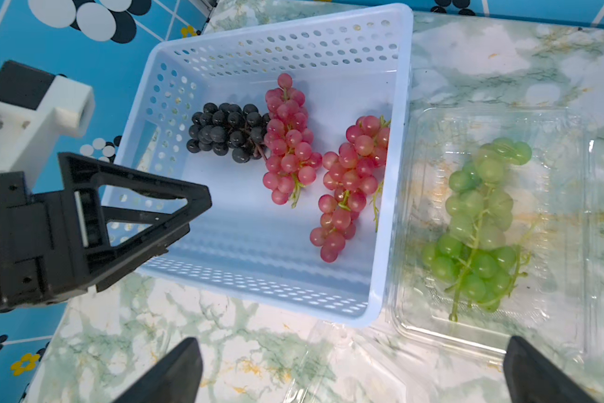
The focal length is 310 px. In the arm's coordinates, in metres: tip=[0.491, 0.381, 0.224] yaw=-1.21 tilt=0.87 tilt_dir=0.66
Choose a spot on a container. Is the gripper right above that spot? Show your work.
Container: at (248, 255)
Going straight down, the gripper lands at: (421, 320)
Error right in the image ≈ -0.188 m
Error up in the image ≈ 0.058 m
Image right, in the arm's axes = (cos(yaw), sin(yaw)) = (cos(-1.21), sin(-1.21)) = (0.353, -0.936)
Image up, in the arm's axes = (-sin(yaw), cos(yaw)) = (0.936, 0.353)
Move = error right × image right + error up × image up = -0.188 × (0.353, -0.936) + 0.058 × (0.936, 0.353) = (-0.012, 0.196) m
Goal = tip + move = (0.491, 0.381) + (-0.012, 0.196) = (0.479, 0.577) m
Distance to move = √((-0.012)² + 0.196²) = 0.196 m
Lined up (within 0.02 m)? 0.196 ≥ 0.02, so no
